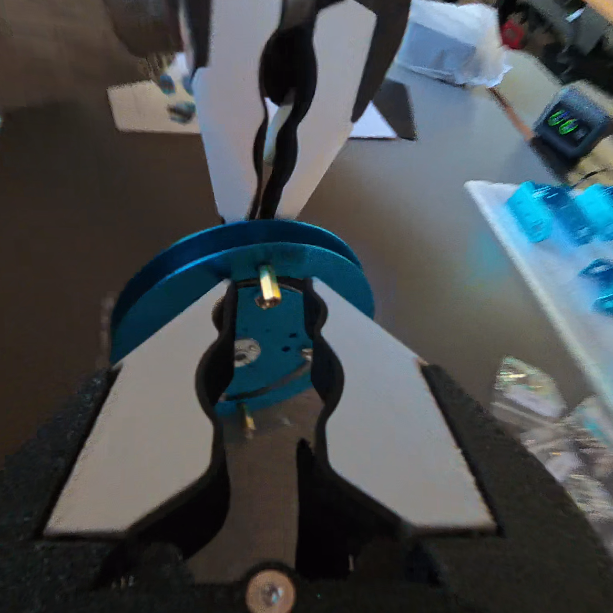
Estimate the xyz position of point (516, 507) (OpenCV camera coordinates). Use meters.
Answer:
(0.032, 0.031, 0.067)

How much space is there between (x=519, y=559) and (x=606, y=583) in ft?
0.04

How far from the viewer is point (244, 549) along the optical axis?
19.3 centimetres

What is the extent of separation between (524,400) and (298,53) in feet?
0.84

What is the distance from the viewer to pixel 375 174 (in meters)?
0.42

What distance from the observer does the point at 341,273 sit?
0.570ft

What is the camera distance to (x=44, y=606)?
0.05 meters

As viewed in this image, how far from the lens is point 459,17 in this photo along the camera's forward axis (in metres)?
0.59

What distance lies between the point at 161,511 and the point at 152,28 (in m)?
0.28

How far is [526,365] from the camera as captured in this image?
0.32 m

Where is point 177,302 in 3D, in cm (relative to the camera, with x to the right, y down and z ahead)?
(-4.9, -0.1, 15.6)

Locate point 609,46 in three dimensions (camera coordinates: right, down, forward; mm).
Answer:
(950, -816, 1468)

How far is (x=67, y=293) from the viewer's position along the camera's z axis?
0.24 meters

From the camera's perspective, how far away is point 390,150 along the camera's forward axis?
46.0cm

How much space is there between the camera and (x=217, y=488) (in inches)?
2.73
